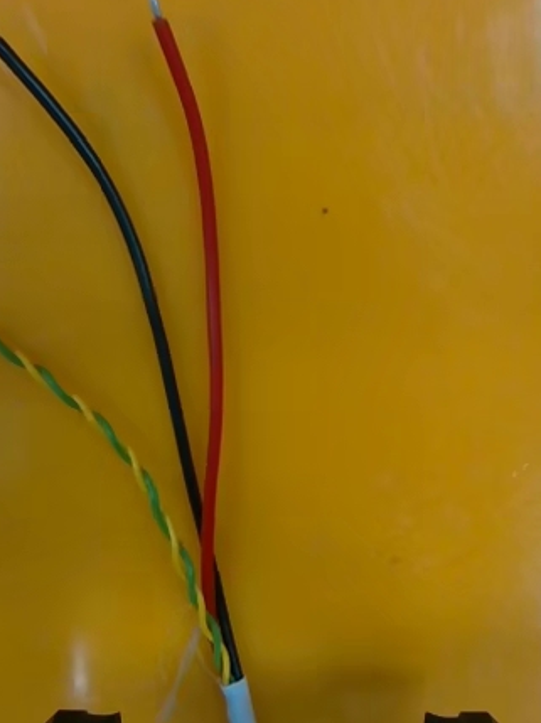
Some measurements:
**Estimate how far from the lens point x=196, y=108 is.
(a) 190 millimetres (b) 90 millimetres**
b

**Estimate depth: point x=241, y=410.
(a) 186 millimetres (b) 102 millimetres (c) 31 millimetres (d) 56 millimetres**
b

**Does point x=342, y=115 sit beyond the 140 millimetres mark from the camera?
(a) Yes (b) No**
b

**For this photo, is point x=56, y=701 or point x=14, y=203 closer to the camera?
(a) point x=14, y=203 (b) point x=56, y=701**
a

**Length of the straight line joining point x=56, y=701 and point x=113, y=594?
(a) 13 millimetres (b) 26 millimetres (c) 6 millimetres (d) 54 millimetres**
b

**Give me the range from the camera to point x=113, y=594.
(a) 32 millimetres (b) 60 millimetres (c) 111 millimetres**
c

